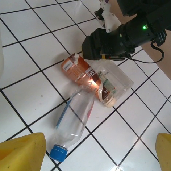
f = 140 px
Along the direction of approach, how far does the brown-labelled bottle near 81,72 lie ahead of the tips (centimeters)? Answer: 25
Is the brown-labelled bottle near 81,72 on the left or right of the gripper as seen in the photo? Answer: left
